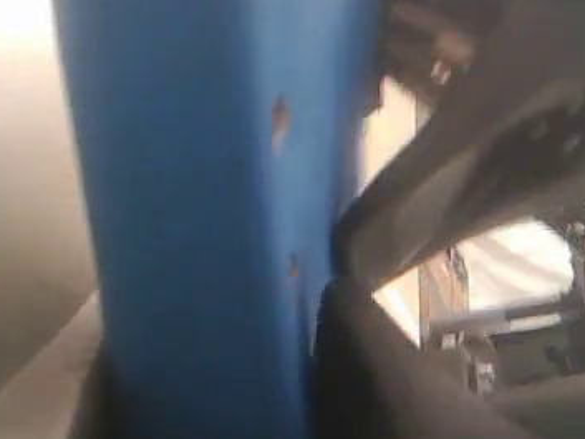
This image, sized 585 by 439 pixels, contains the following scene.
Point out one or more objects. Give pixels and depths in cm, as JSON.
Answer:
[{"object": "binder", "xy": [188, 47], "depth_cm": 6.8}]

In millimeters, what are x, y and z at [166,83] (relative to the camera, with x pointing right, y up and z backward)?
(-11, 12, -70)

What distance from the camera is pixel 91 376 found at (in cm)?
8.6

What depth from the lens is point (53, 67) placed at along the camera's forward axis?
8.96 inches

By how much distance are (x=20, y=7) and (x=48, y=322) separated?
89mm

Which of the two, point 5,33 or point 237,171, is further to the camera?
point 5,33

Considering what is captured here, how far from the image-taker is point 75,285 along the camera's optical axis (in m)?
0.209

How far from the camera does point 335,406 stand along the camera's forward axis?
85 mm

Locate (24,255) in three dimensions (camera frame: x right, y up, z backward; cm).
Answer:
(-6.5, -0.9, -19.5)

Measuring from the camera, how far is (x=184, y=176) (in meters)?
0.074

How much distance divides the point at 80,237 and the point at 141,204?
14.8cm

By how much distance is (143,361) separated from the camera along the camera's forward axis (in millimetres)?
83

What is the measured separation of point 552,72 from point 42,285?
0.127 meters

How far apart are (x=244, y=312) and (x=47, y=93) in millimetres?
160

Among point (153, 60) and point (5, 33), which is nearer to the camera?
point (153, 60)

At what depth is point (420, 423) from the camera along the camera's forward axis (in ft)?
0.258

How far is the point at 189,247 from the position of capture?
0.254ft
